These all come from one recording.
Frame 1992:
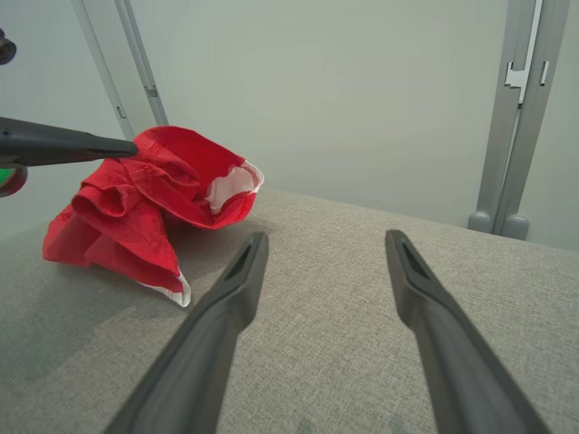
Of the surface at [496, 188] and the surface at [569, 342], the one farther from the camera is the surface at [496, 188].
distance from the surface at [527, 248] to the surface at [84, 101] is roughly 90.4 cm
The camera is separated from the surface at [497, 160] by 45.3 cm.
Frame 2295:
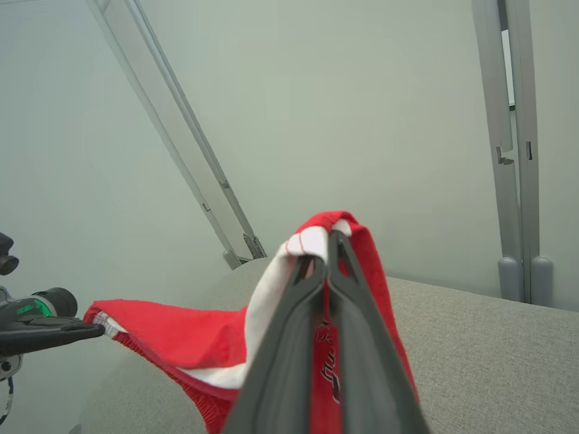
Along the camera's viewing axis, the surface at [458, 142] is 52.2 cm out.
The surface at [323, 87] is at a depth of 63.8 cm.
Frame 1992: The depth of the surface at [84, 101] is 73.3 cm.
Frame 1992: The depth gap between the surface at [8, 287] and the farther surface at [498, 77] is 10.7 cm.
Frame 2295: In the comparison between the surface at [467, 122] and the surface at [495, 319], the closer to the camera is the surface at [495, 319].
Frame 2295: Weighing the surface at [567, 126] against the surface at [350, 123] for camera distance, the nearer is the surface at [567, 126].
